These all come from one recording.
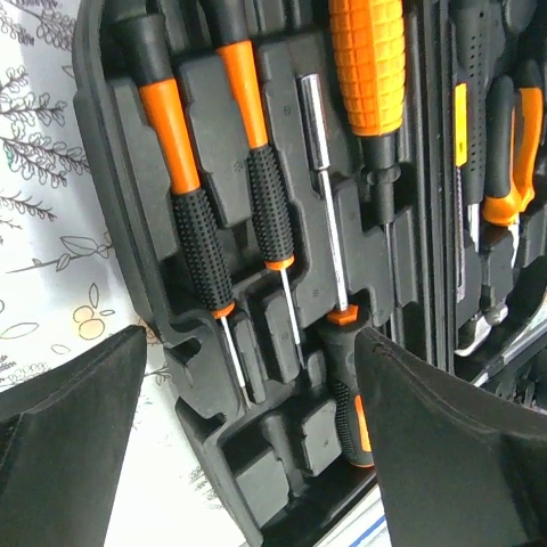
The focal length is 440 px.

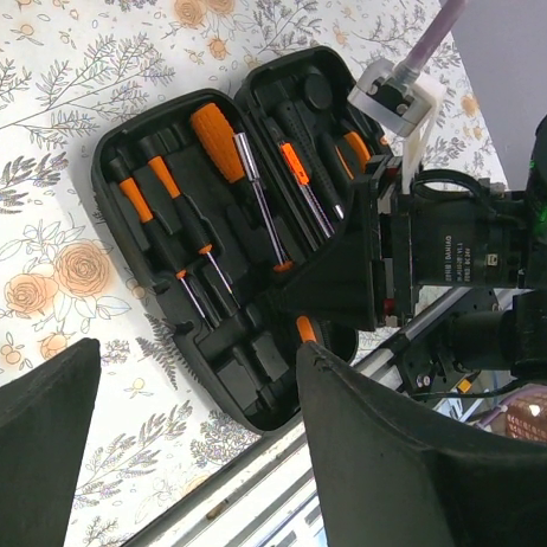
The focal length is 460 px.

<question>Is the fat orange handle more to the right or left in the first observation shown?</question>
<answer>right</answer>
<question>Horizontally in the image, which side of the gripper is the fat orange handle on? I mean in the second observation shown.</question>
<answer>left</answer>
